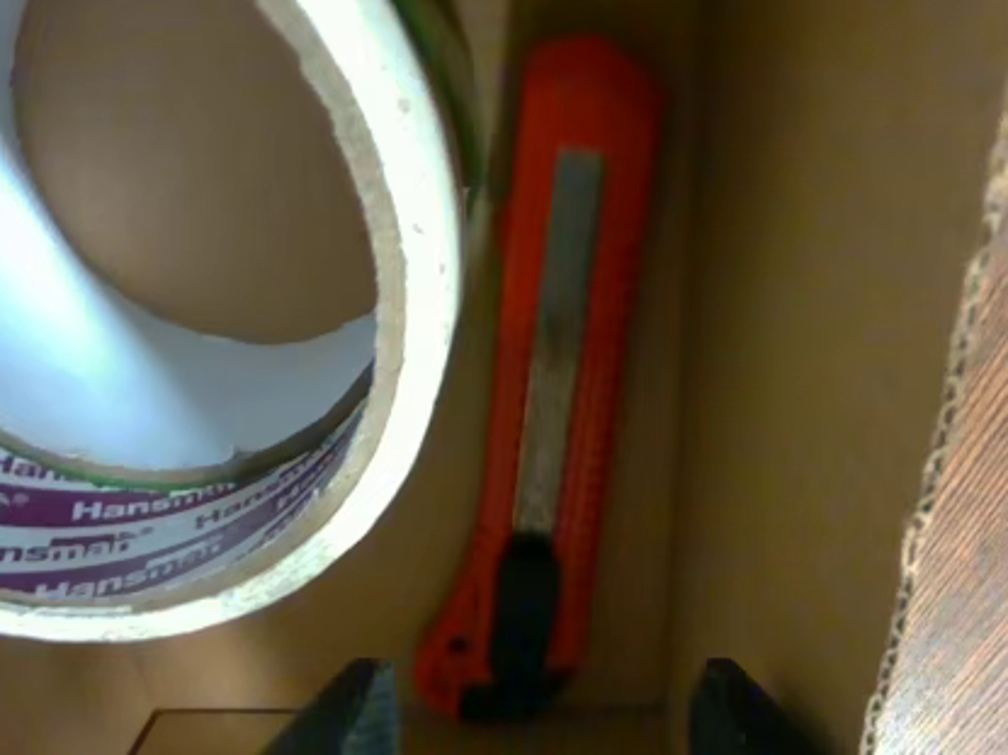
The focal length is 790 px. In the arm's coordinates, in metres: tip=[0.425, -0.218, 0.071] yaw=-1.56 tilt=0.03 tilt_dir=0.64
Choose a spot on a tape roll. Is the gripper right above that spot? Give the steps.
Tape roll: pixel (13, 549)
Where the gripper would land: (555, 439)
Gap right in the image ≈ -0.067 m
Gap up in the image ≈ 0.014 m (as if seen from straight overhead; perspective puts the point's pixel below the landing spot)
Image right, in the arm's axes = (cos(yaw), sin(yaw)) = (cos(-1.56), sin(-1.56)) = (0.011, -1.000)
Image up, in the arm's axes = (-sin(yaw), cos(yaw)) = (1.000, 0.011)
Move = gap right · image right + gap up · image up = -0.067 · (0.011, -1.000) + 0.014 · (1.000, 0.011) = (0.013, 0.067) m
New position = tip + move = (0.425, -0.218) + (0.013, 0.067) = (0.438, -0.151) m
Distance to move = √(0.013² + 0.067²) = 0.068 m
Lined up (within 0.02 m)? 0.068 ≥ 0.02, so no
